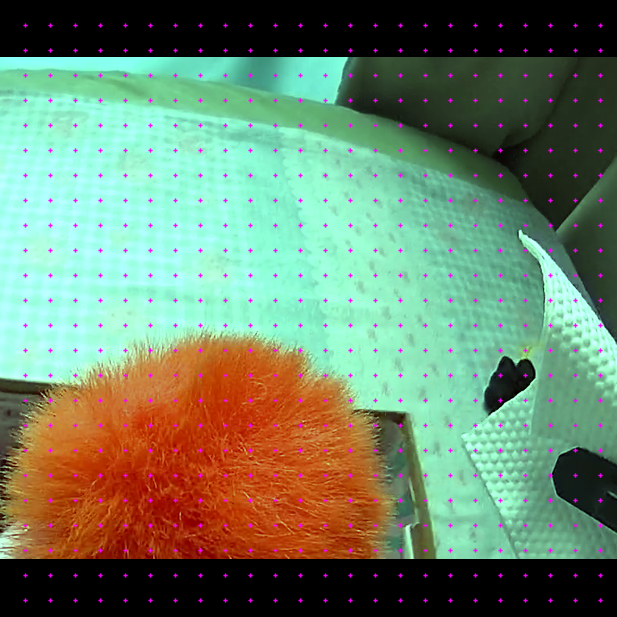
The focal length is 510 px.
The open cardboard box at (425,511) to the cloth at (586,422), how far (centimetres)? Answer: About 21.7cm
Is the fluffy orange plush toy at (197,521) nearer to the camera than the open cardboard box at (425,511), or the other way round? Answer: The fluffy orange plush toy
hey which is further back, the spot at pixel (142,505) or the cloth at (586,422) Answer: The cloth at (586,422)
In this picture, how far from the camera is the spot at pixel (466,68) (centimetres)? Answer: About 77.4cm
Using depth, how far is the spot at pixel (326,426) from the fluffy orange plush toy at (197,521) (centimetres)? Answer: About 2.7cm
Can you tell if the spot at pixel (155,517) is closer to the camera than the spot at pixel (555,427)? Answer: Yes
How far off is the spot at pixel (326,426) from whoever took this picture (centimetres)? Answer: About 8.1cm
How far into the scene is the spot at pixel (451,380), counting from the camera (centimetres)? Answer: About 54.9cm
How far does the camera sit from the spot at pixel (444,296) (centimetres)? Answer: About 62.3cm
